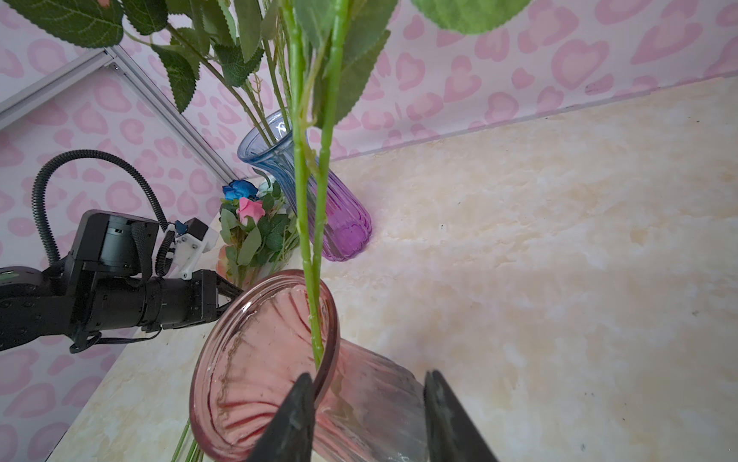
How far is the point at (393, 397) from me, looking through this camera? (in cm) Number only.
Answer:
23.8
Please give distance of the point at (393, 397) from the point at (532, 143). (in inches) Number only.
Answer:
16.6
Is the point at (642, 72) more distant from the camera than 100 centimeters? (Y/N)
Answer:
N
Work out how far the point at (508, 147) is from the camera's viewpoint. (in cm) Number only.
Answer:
48.1
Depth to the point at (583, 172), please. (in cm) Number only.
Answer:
39.4
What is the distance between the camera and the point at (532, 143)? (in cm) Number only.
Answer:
46.2
